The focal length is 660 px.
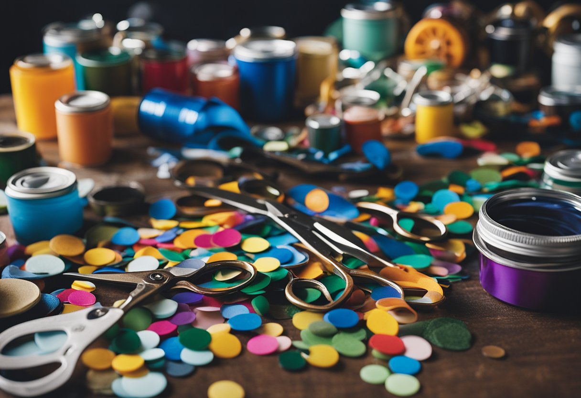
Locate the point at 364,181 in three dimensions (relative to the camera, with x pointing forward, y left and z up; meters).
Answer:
(0.72, -0.08, 0.02)

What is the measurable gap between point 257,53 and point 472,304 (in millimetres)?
479

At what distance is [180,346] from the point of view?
460 mm

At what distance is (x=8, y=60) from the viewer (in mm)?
1297

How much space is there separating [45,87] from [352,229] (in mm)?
432

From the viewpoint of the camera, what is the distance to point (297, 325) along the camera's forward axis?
1.57ft

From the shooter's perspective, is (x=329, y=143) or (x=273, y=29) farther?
(x=273, y=29)

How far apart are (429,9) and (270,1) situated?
1.04ft

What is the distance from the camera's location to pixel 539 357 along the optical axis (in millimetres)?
445

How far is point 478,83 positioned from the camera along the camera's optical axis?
88cm

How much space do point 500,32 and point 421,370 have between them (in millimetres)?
624

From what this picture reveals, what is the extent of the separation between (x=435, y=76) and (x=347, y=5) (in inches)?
12.8

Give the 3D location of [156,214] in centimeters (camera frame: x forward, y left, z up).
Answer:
(65, 13, -1)

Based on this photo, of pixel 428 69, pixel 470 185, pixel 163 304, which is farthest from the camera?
pixel 428 69

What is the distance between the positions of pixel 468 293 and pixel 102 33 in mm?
638

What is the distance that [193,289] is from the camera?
0.50 metres

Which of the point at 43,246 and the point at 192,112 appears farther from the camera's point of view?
the point at 192,112

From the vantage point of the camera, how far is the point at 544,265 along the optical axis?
1.56ft

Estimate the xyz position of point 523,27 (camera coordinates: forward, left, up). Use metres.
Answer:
(0.91, -0.32, 0.24)

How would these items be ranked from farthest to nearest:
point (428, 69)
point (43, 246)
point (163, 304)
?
1. point (428, 69)
2. point (43, 246)
3. point (163, 304)

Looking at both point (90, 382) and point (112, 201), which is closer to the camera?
point (90, 382)

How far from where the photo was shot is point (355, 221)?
2.06ft

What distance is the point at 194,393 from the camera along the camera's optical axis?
16.5 inches
